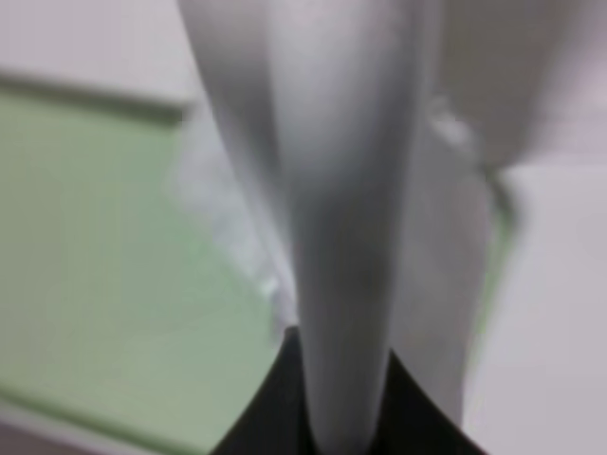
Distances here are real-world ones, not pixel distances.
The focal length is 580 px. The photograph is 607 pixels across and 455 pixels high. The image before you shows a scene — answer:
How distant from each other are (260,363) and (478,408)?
13.8 centimetres

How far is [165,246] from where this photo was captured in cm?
35.2

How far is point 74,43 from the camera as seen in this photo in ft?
0.971

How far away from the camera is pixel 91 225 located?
368 mm

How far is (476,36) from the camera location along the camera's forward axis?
219 mm

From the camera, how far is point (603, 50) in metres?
0.204

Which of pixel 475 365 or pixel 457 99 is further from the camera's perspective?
pixel 475 365

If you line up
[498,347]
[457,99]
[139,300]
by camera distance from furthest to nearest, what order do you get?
[139,300], [498,347], [457,99]

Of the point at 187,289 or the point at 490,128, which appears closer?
the point at 490,128

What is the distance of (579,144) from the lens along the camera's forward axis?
0.226m

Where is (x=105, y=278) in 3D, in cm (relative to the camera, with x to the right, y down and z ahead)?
(-13.4, 3.6, 39.3)

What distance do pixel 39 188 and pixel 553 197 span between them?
0.300m

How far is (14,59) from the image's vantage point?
315mm

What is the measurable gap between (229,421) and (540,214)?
0.286m

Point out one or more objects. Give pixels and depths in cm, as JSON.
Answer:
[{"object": "cloth", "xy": [440, 246], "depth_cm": 27.8}, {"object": "green tray", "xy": [94, 275], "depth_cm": 39.6}]

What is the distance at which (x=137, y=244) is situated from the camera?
360 millimetres

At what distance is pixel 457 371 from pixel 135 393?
0.265 metres

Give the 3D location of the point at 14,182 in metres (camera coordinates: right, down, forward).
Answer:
(-0.186, -0.027, 0.375)
